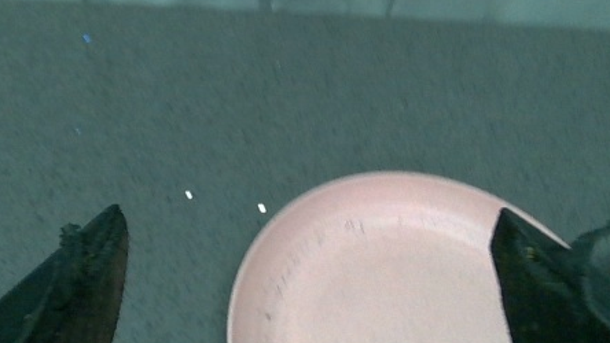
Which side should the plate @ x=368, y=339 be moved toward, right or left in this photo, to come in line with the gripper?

Left

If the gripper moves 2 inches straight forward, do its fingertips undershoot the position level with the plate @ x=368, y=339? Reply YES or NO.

YES

